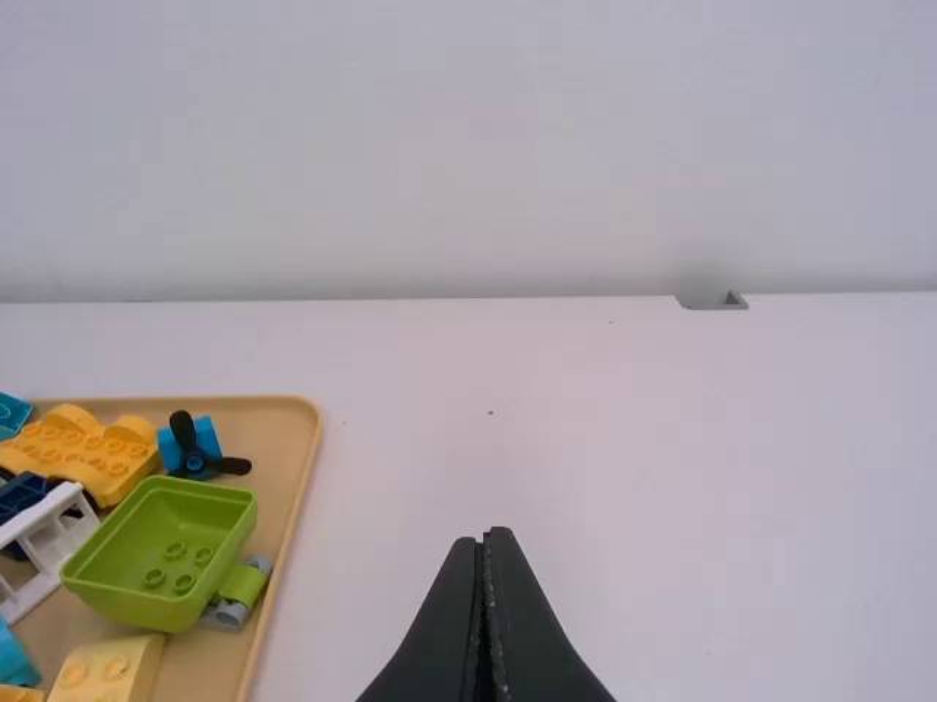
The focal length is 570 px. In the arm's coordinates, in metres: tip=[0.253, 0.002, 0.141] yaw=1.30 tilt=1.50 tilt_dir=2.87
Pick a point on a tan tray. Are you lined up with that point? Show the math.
Tan tray: at (277, 440)
Where the gripper would land if lowered vertically: below the image
Gap right in the image ≈ -0.137 m
Gap up in the image ≈ 0.241 m
Image right, in the arm's axes = (cos(yaw), sin(yaw)) = (cos(1.30), sin(1.30)) = (0.267, 0.964)
Image up, in the arm's axes = (-sin(yaw), cos(yaw)) = (-0.964, 0.267)
Move = gap right × image right + gap up × image up = -0.137 × (0.267, 0.964) + 0.241 × (-0.964, 0.267) = (-0.269, -0.068) m
New position = tip + move = (0.253, 0.002) + (-0.269, -0.068) = (-0.016, -0.066) m
Distance to move = √((-0.269)² + (-0.068)²) = 0.277 m
Lined up (within 0.02 m)? 0.277 ≥ 0.02, so no
